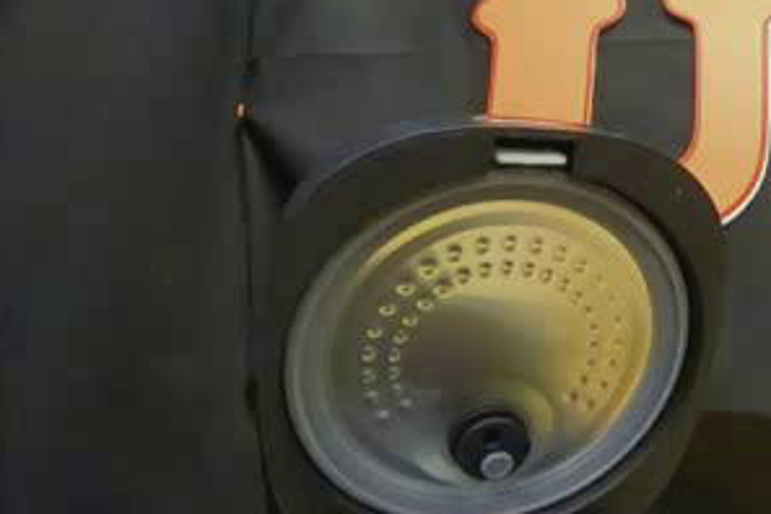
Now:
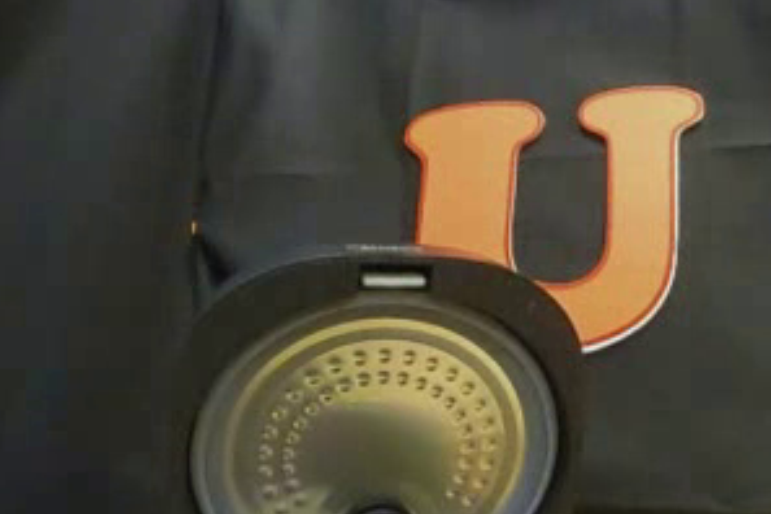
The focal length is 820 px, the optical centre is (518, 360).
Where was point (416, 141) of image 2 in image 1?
[485, 21]
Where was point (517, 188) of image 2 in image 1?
[597, 71]
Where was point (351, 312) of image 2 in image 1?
[478, 194]
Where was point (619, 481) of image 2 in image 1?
[715, 383]
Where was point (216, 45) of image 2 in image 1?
out of view
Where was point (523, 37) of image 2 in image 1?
out of view
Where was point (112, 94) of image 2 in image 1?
out of view
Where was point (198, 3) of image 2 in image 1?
out of view
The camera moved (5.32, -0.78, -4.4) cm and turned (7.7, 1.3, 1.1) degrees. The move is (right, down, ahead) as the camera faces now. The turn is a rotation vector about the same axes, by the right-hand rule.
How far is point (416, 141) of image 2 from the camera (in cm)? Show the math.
In image 1: (485, 21)
Lens distortion: too large to triangulate
Depth by eye ≈ 85.5 cm
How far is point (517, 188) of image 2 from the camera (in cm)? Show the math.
In image 1: (597, 71)
Lens distortion: too large to triangulate
Depth by eye ≈ 80.1 cm
